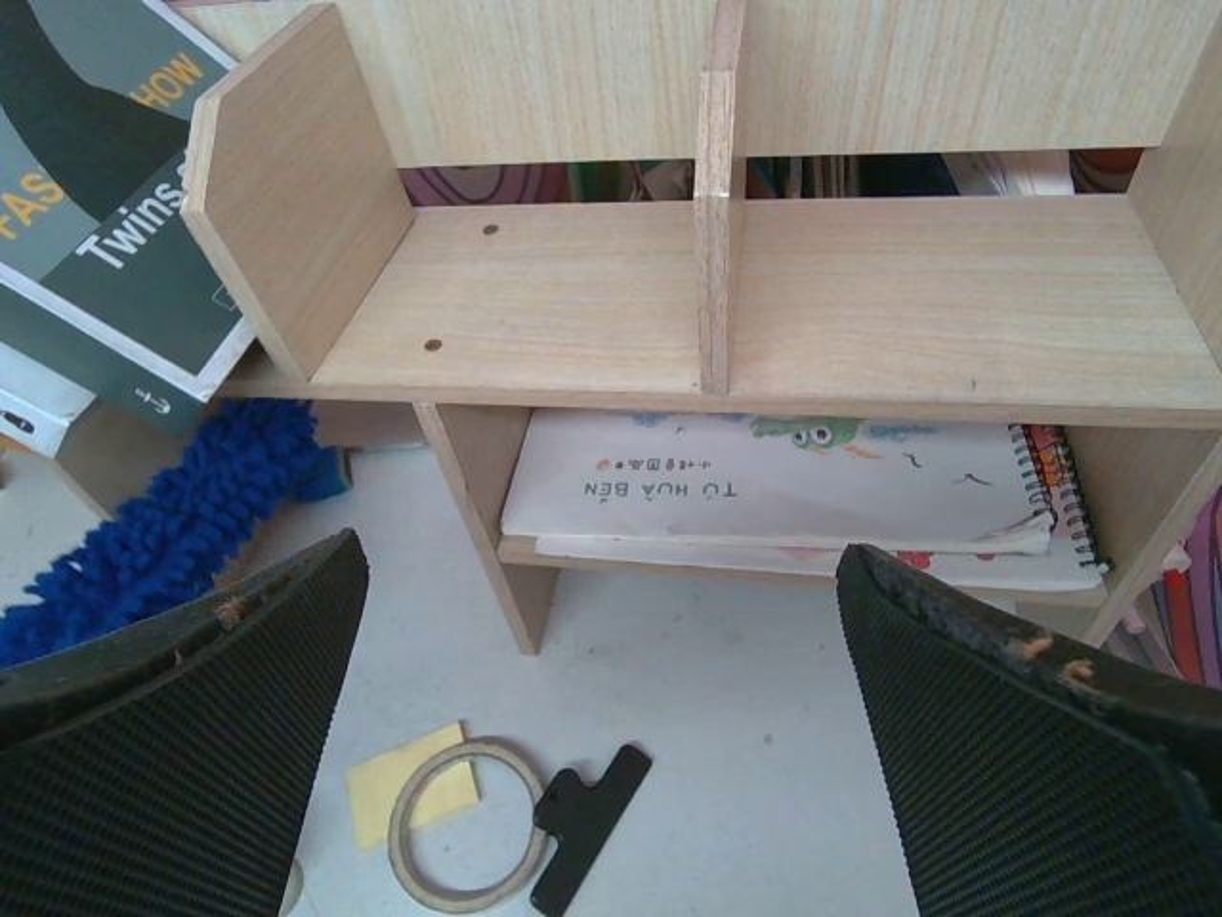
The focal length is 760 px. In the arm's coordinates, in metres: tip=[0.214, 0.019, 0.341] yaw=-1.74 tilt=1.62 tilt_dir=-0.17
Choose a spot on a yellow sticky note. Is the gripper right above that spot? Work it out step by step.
Yellow sticky note: at (375, 782)
Where the gripper would land: below the picture
Offset right in the picture ~ -0.185 m
Offset up in the picture ~ 0.080 m
Picture right, in the arm's axes = (cos(yaw), sin(yaw)) = (cos(-1.74), sin(-1.74)) = (-0.168, -0.986)
Picture up, in the arm's axes = (-sin(yaw), cos(yaw)) = (0.986, -0.168)
Move = offset right * picture right + offset up * picture up = -0.185 * (-0.168, -0.986) + 0.080 * (0.986, -0.168) = (0.110, 0.169) m
Target = tip + move = (0.214, 0.019) + (0.110, 0.169) = (0.324, 0.188) m
Length of the move = sqrt(0.110**2 + 0.169**2) = 0.202 m
Lined up (within 0.02 m)? 0.202 >= 0.02, so no
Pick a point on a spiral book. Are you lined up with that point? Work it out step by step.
Spiral book: at (697, 478)
Where the gripper would land: below the picture
Offset right in the picture ~ 0.025 m
Offset up in the picture ~ 0.190 m
Picture right, in the arm's axes = (cos(yaw), sin(yaw)) = (cos(-1.74), sin(-1.74)) = (-0.168, -0.986)
Picture up, in the arm's axes = (-sin(yaw), cos(yaw)) = (0.986, -0.168)
Move = offset right * picture right + offset up * picture up = 0.025 * (-0.168, -0.986) + 0.190 * (0.986, -0.168) = (0.183, -0.057) m
Target = tip + move = (0.214, 0.019) + (0.183, -0.057) = (0.397, -0.038) m
Length of the move = sqrt(0.183**2 + (-0.057)**2) = 0.192 m
Lined up (within 0.02 m)? 0.192 >= 0.02, so no
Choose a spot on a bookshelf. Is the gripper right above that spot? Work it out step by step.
Bookshelf: at (1016, 310)
Where the gripper would land: below the picture
Offset right in the picture ~ 0.160 m
Offset up in the picture ~ 0.173 m
Picture right, in the arm's axes = (cos(yaw), sin(yaw)) = (cos(-1.74), sin(-1.74)) = (-0.168, -0.986)
Picture up, in the arm's axes = (-sin(yaw), cos(yaw)) = (0.986, -0.168)
Move = offset right * picture right + offset up * picture up = 0.160 * (-0.168, -0.986) + 0.173 * (0.986, -0.168) = (0.144, -0.187) m
Target = tip + move = (0.214, 0.019) + (0.144, -0.187) = (0.358, -0.168) m
Length of the move = sqrt(0.144**2 + (-0.187)**2) = 0.236 m
Lined up (within 0.02 m)? 0.236 >= 0.02, so no
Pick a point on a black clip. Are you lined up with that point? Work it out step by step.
Black clip: at (579, 812)
Where the gripper would land: below the picture
Offset right in the picture ~ -0.055 m
Offset up in the picture ~ 0.056 m
Picture right, in the arm's axes = (cos(yaw), sin(yaw)) = (cos(-1.74), sin(-1.74)) = (-0.168, -0.986)
Picture up, in the arm's axes = (-sin(yaw), cos(yaw)) = (0.986, -0.168)
Move = offset right * picture right + offset up * picture up = -0.055 * (-0.168, -0.986) + 0.056 * (0.986, -0.168) = (0.064, 0.045) m
Target = tip + move = (0.214, 0.019) + (0.064, 0.045) = (0.278, 0.064) m
Length of the move = sqrt(0.064**2 + 0.045**2) = 0.078 m
Lined up (within 0.02 m)? 0.078 >= 0.02, so no
